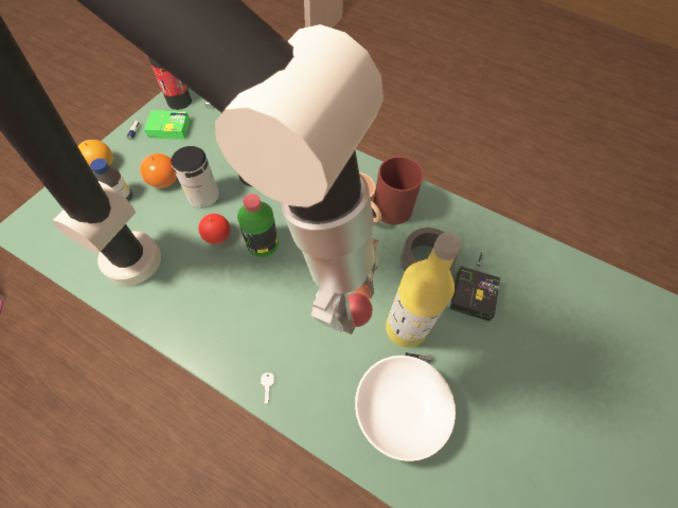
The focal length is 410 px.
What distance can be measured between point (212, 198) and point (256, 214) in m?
0.191

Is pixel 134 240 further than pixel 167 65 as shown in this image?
Yes

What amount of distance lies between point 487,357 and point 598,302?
258 millimetres

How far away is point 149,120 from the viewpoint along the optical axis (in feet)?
3.163

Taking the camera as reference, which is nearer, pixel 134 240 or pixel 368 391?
pixel 368 391

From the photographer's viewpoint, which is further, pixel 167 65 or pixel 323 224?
pixel 323 224

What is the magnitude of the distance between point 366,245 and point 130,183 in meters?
0.733

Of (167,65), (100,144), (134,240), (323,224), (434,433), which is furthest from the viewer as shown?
(100,144)

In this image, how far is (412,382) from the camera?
0.700m

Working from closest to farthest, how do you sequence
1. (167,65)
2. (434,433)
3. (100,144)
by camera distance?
(167,65) < (434,433) < (100,144)

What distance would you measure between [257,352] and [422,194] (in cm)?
48.6

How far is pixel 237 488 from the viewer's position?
121.0 centimetres

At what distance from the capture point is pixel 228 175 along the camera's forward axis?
36.38 inches

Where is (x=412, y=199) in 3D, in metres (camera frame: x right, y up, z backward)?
(0.144, 0.107, -0.808)

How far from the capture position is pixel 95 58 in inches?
84.56

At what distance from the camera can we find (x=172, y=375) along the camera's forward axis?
1365 mm

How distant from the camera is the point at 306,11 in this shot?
6.789ft

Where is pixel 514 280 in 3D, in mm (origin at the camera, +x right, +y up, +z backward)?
(346, -53, -813)

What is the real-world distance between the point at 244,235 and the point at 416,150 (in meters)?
1.317

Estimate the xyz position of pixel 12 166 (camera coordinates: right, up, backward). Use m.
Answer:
(-1.410, 0.377, -1.779)

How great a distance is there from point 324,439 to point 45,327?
126.2 centimetres

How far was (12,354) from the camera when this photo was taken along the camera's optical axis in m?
1.384

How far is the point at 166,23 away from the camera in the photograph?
0.228 m
